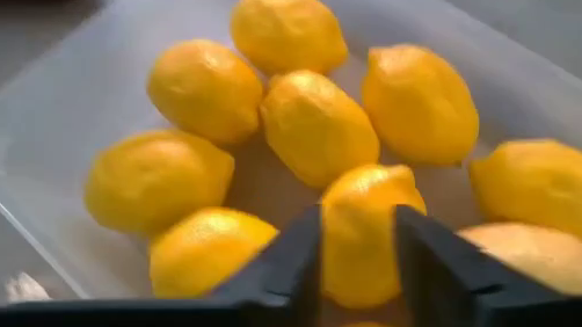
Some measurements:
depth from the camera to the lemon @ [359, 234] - 141 millimeters
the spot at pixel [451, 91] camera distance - 171 millimeters
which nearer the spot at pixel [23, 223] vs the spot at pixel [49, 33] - The spot at pixel [23, 223]
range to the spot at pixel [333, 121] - 173 millimeters
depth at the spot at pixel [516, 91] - 198 millimeters
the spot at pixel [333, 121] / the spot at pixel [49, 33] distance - 215 millimeters
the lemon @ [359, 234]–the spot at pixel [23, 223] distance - 189 millimeters
